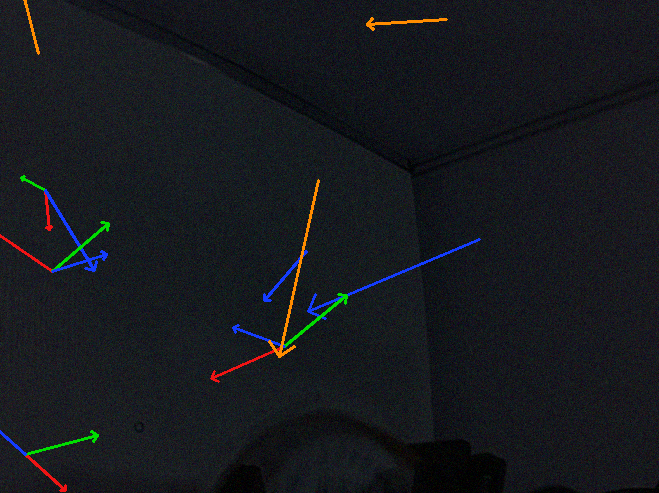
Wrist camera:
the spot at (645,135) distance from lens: 70.4 centimeters.
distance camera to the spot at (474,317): 87.2 centimeters.
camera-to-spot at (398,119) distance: 80.1 centimeters.
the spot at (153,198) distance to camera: 52.1 centimeters.
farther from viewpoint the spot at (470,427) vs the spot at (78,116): The spot at (470,427).
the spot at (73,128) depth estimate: 45.6 centimeters.
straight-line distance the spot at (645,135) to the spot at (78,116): 89.6 centimeters.
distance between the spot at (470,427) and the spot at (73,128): 82.1 centimeters.
